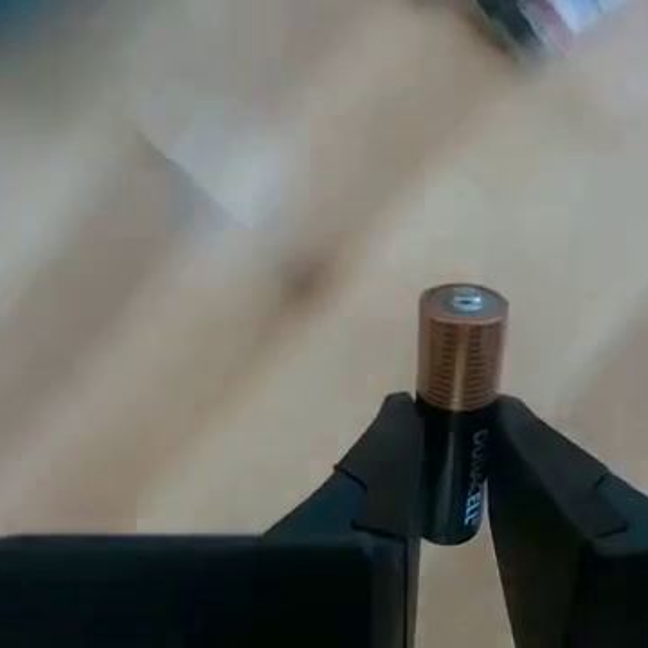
width across the copper-topped battery at (461, 306): 1.3 centimetres
the copper-topped battery at (461, 306) major axis length: 2.1 centimetres
